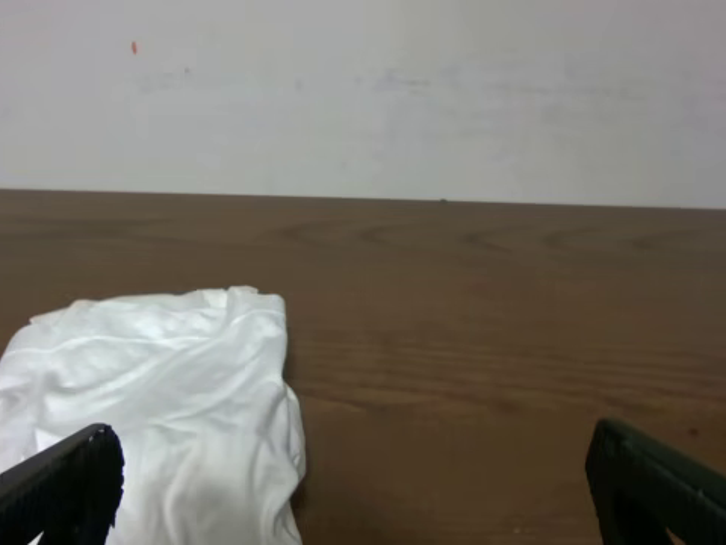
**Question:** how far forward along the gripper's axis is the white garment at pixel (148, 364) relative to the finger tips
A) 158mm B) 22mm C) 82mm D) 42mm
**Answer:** A

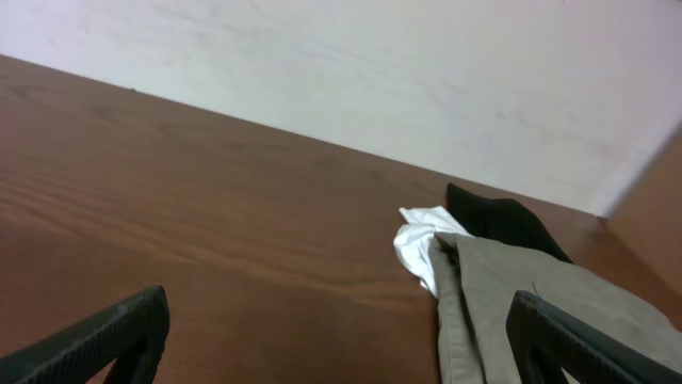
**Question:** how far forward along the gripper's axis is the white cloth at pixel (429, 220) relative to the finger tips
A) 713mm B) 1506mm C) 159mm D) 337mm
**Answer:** D

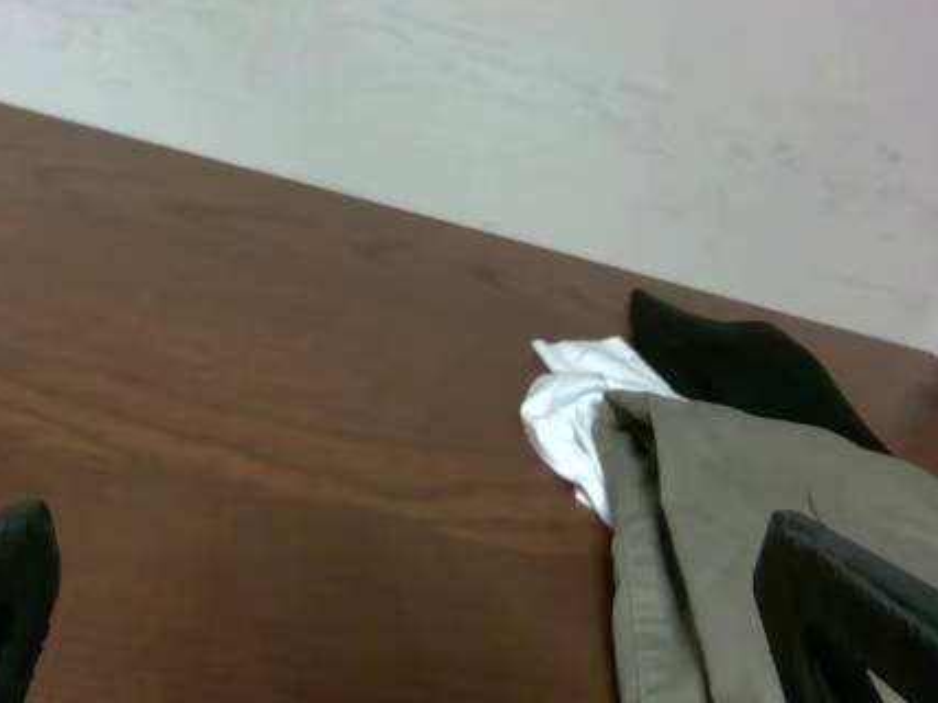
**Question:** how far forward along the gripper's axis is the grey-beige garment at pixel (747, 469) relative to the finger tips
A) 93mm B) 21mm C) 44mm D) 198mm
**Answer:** D

